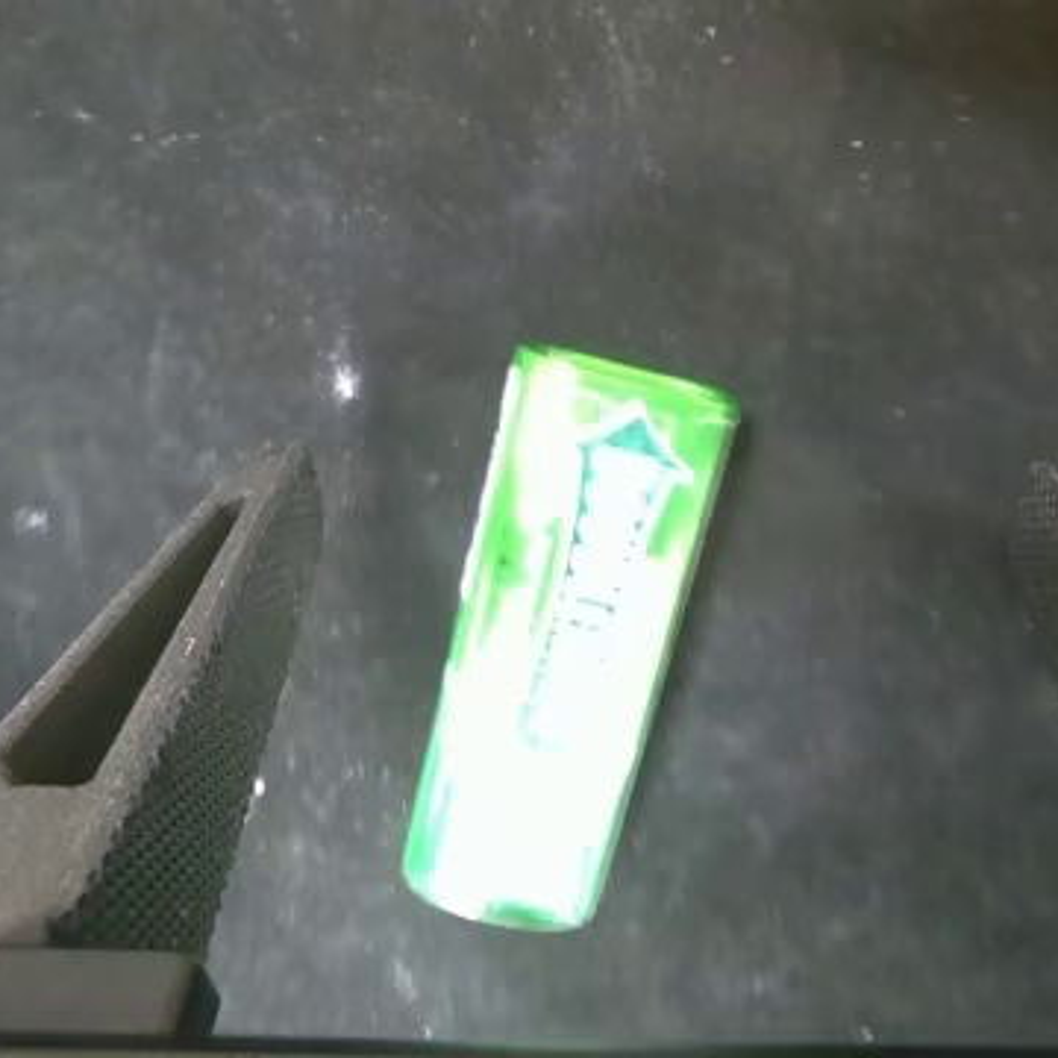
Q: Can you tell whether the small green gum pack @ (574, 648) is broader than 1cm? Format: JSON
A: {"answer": true}
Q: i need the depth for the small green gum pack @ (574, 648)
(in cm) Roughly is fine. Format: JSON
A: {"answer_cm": 13}
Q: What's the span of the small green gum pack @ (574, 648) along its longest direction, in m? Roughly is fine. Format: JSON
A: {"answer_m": 0.08}
